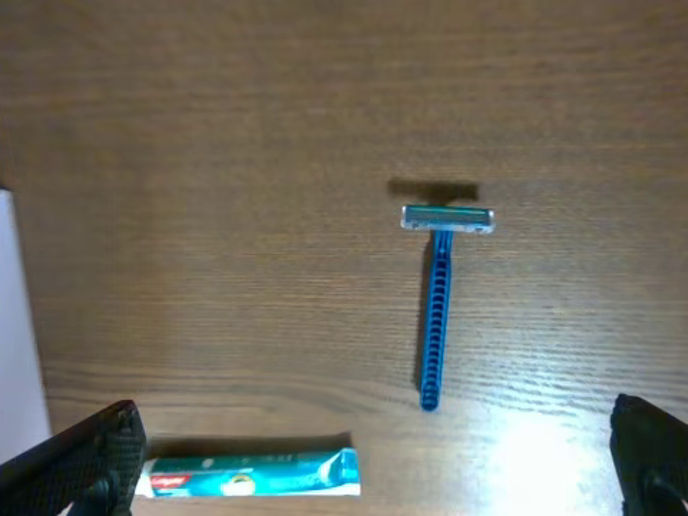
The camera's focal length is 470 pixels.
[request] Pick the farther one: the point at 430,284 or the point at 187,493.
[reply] point at 187,493
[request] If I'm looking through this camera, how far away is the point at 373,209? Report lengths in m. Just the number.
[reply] 0.241
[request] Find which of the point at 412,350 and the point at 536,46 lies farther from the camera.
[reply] point at 412,350
